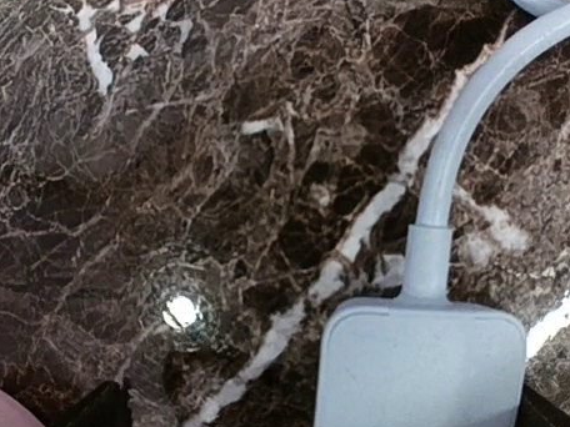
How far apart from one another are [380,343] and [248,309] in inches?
1.69

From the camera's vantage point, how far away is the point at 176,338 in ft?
0.38

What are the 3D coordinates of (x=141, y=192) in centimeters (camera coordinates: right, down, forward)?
(-4.2, -0.6, 12.1)

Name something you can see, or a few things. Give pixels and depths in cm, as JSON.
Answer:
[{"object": "blue power strip", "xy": [415, 395], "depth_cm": 7.9}]

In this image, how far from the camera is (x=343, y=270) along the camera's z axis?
0.11 meters

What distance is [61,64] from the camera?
129 millimetres

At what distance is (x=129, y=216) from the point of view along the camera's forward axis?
0.12 meters

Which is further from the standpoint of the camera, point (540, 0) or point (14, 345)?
point (14, 345)

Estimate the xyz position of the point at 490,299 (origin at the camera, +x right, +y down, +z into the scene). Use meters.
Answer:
(0.054, 0.023, 0.104)

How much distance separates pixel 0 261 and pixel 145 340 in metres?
0.06

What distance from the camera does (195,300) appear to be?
116mm

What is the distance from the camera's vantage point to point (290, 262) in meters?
0.11

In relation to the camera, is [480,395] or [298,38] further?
[298,38]

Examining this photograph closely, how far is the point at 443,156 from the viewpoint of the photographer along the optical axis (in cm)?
9.1

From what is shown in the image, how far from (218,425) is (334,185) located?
0.248ft

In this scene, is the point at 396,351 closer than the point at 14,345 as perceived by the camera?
Yes

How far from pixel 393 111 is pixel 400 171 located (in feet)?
0.06

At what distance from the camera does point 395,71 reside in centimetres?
11.2
